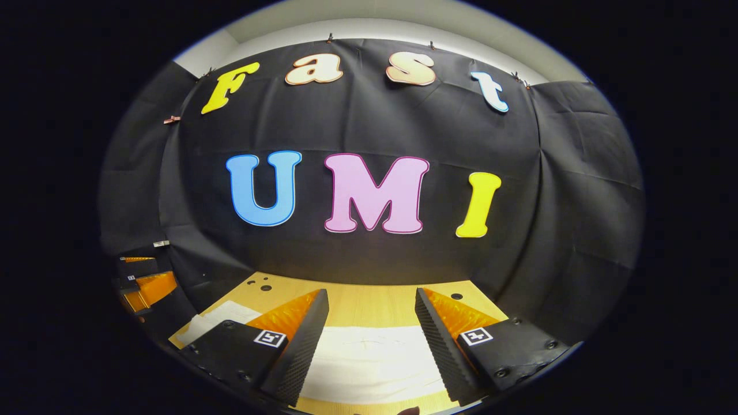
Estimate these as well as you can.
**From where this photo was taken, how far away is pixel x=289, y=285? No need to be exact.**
72 cm.

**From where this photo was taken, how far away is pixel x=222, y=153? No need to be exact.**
52 cm.

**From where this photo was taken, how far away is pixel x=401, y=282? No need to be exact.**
75 cm.

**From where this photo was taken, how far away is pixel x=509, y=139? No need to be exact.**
52 cm.

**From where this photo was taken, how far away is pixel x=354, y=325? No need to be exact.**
50 cm.

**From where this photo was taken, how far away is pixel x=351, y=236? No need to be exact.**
66 cm.

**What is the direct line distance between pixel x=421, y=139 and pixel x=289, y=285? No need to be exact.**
85 cm.

